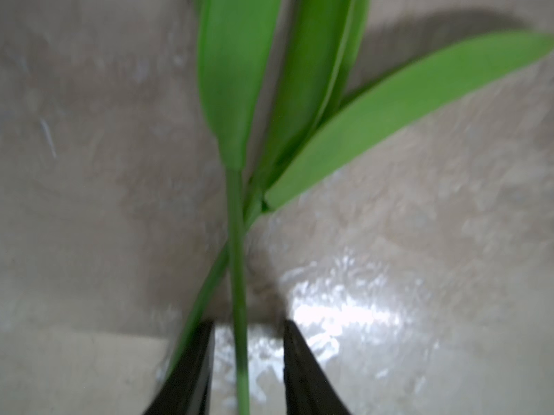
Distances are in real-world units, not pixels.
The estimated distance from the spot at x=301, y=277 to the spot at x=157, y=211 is 6.0 centimetres.
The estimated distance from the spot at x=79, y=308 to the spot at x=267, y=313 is 7.5 centimetres.
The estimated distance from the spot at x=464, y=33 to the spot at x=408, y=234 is 6.5 centimetres.
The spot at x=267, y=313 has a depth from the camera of 9.7 centimetres.
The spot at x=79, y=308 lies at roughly 8.5 centimetres from the camera.
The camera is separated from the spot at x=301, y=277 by 9.5 centimetres.
